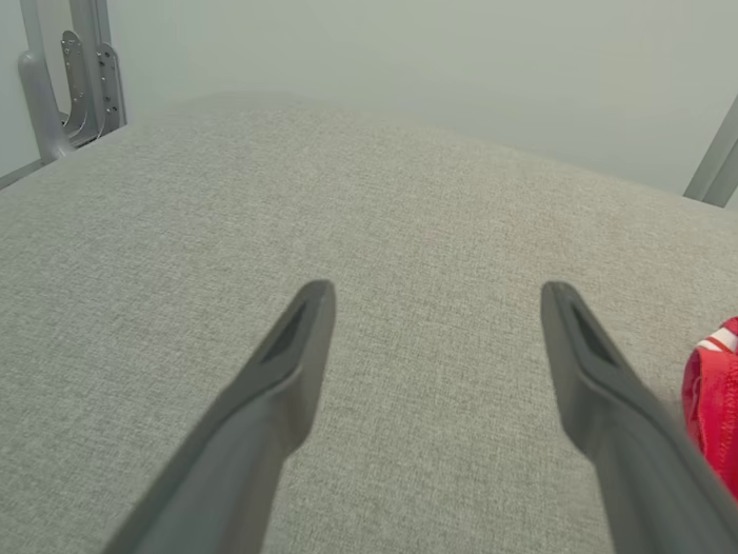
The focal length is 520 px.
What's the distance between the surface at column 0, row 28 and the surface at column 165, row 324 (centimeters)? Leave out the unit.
64.5

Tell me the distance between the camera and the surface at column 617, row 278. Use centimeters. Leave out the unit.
30.4

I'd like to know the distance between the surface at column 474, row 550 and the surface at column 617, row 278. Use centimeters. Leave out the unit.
19.6

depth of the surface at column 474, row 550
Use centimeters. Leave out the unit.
17.9

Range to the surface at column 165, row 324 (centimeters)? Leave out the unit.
23.9

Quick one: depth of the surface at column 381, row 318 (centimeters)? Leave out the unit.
25.4

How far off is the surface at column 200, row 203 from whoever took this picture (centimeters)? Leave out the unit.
31.2

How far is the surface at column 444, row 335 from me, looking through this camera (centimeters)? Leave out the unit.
25.0

